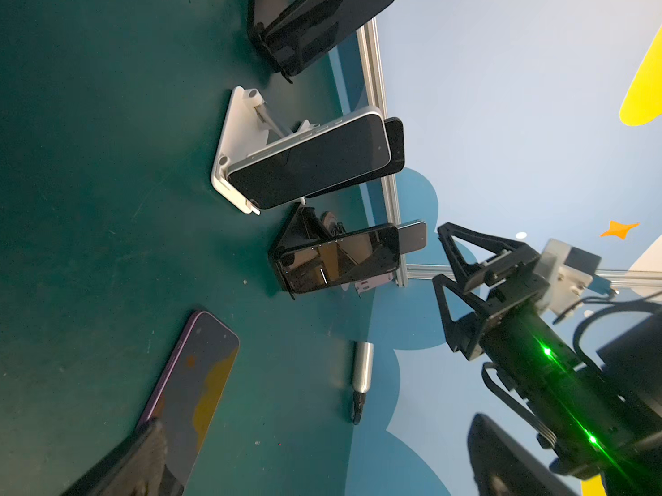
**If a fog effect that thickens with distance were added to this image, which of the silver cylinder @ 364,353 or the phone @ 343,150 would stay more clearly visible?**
The phone

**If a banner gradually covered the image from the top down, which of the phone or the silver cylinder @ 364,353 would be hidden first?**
The phone

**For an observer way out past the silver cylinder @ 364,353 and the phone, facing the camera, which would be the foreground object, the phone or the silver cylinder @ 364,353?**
The silver cylinder

